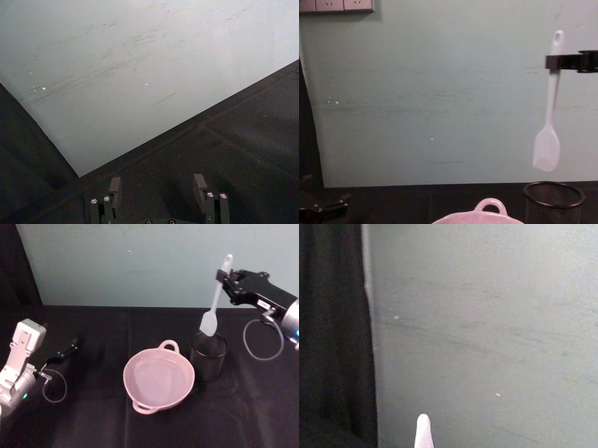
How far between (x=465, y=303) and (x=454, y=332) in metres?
0.081

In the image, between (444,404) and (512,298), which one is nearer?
(512,298)

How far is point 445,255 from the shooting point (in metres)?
0.810

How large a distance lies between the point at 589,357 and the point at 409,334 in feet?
1.507

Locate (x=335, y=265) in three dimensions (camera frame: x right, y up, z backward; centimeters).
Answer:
(-31.6, 19.9, -89.5)

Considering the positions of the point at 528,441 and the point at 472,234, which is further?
the point at 528,441

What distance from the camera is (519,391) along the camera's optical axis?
795mm

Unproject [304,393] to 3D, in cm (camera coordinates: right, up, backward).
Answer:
(-44.2, -17.7, -96.2)

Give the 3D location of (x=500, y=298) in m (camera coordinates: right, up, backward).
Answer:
(0.113, 0.083, -0.763)

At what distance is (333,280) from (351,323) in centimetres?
13.6

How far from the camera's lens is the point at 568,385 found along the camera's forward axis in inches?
28.79

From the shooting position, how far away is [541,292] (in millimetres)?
713

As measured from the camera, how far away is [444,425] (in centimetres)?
95.0

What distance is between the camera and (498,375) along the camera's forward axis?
812 millimetres

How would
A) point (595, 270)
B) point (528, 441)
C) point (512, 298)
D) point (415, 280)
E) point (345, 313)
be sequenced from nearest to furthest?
point (595, 270) < point (512, 298) < point (528, 441) < point (415, 280) < point (345, 313)

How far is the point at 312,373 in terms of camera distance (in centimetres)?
95.9

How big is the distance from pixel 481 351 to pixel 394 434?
465mm

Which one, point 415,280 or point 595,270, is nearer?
point 595,270

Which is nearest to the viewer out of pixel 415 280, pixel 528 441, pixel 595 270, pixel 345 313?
pixel 595 270

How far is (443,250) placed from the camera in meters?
0.808

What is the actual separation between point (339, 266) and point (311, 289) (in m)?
0.104

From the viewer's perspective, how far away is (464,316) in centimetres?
82.4

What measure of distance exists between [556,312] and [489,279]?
6.33 inches
